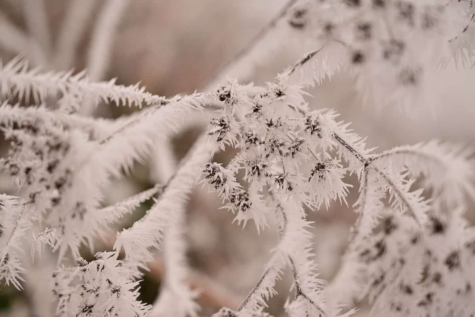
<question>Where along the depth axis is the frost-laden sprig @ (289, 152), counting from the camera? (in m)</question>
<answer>0.091 m.</answer>
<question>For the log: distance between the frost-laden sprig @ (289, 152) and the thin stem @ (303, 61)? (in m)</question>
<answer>0.023 m.</answer>
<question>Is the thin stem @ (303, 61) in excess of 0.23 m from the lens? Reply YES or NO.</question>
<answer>NO.</answer>
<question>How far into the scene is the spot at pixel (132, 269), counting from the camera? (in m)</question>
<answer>0.098 m.</answer>
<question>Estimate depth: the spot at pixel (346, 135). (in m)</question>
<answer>0.096 m.</answer>
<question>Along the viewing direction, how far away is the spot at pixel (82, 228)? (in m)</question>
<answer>0.090 m.</answer>
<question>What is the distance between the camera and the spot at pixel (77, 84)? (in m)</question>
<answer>0.106 m.</answer>
